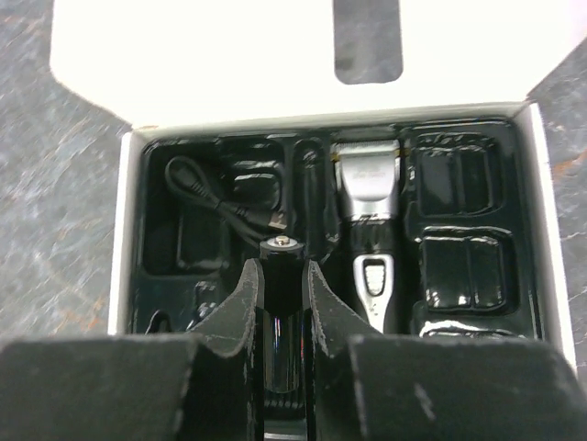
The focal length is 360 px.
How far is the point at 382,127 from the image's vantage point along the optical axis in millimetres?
242

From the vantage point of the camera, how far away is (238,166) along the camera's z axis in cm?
27.9

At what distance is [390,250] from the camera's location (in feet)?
0.737

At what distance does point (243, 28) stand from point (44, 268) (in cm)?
26.4

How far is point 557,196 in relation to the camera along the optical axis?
0.851 feet

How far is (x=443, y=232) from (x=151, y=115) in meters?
0.211

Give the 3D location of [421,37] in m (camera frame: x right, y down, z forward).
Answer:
(0.084, -0.119, 0.229)

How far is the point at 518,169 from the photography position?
21.4cm

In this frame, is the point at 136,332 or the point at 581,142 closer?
the point at 136,332

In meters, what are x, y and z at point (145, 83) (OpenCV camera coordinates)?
(-0.104, -0.098, 0.252)

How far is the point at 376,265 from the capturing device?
223mm

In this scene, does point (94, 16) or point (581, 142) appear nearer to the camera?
point (94, 16)

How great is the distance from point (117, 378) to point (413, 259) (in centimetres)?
21.4

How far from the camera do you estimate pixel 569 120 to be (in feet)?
0.875

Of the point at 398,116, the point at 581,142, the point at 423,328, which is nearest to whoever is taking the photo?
the point at 423,328

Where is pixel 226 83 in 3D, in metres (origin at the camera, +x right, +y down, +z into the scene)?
(-0.045, -0.095, 0.246)

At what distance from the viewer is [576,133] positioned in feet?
0.867

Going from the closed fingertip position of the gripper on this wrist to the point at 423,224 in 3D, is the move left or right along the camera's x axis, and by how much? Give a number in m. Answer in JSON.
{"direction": "right", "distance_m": 0.084}

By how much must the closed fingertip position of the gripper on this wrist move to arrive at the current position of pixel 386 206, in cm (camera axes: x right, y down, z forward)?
(6.3, -3.0, 8.1)

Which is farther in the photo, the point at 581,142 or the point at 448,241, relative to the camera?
the point at 581,142

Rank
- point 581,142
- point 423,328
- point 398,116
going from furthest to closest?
point 581,142
point 398,116
point 423,328

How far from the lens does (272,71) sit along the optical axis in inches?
9.52

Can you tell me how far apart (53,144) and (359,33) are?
0.976 ft

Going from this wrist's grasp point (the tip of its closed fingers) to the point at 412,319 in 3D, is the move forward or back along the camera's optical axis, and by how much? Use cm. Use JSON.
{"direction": "forward", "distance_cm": 6.7}

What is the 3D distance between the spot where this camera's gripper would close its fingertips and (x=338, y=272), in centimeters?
8.8

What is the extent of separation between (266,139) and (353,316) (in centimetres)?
17.9

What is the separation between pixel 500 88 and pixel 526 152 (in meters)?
0.043
